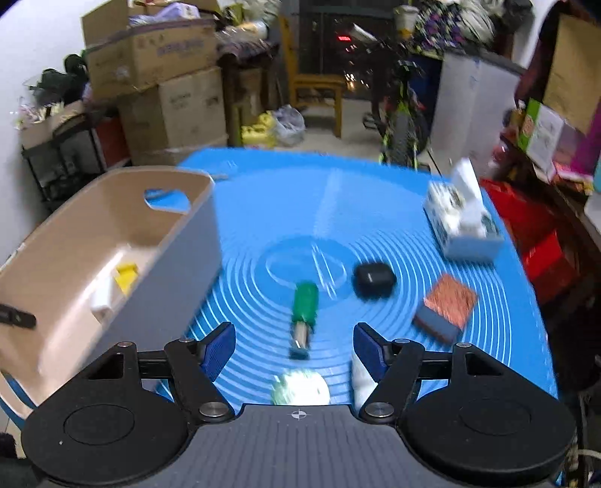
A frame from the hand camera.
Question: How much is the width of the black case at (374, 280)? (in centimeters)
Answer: It's about 5.2 centimeters across.

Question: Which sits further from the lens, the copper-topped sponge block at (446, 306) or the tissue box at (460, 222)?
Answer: The tissue box, I'd say.

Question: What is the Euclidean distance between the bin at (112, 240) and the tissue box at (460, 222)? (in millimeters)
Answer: 492 millimeters or so.

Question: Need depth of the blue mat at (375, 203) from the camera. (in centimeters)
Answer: Maybe 45.3 centimeters.

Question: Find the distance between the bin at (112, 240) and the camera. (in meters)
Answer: I'd say 0.343 meters.

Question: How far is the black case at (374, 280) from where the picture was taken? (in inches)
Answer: I'd estimate 11.9 inches.

